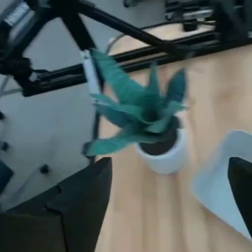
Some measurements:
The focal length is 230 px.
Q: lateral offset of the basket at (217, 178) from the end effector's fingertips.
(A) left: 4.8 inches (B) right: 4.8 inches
(B)
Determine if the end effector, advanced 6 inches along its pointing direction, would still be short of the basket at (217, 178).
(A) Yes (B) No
(A)
